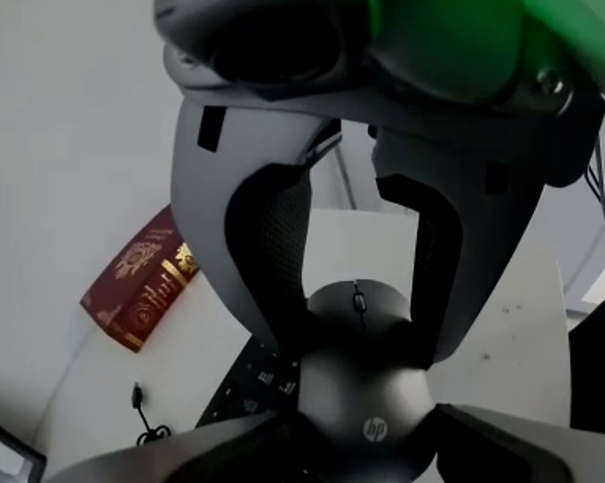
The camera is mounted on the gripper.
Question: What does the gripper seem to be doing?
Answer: Grasping a computer mouse

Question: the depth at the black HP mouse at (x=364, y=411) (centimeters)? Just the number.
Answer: 6.2

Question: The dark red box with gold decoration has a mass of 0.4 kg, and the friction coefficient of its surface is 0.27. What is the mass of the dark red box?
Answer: The dark red box has a mass of 0.4 kg.

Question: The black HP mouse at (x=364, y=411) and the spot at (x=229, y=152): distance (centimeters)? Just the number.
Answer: 9.5

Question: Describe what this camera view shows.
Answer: A grey gripper with black padded fingers is closed around a dark HP computer mouse above a white table. A dark red box with gold decoration stands to the left, with a black cable and part of a black keyboard nearby. The wall behind is pale, and there is a green glow at the top of the view.

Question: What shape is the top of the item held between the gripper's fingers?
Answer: It has a smooth, rounded top that curves like an elongated oval.

